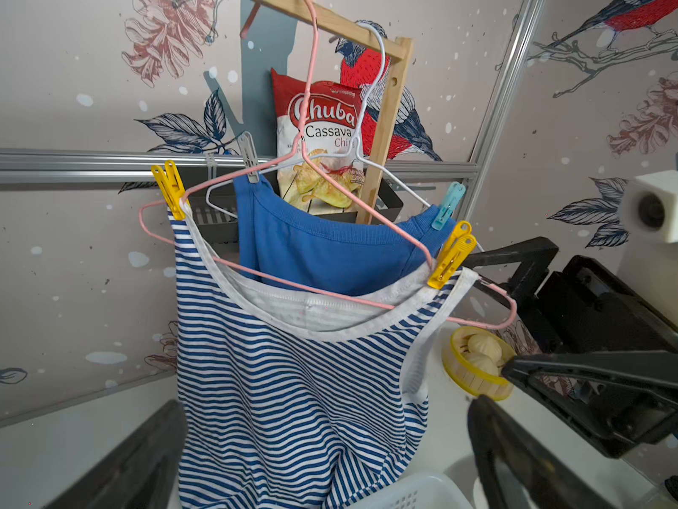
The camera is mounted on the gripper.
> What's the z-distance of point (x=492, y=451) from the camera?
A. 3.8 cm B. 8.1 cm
B.
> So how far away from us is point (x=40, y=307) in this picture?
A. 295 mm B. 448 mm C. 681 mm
B.
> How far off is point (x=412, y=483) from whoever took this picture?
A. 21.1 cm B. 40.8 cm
B.
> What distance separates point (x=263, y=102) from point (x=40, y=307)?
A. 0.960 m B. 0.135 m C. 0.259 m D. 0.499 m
D.
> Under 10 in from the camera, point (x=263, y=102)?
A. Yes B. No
B.
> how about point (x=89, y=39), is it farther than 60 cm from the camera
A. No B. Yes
A.
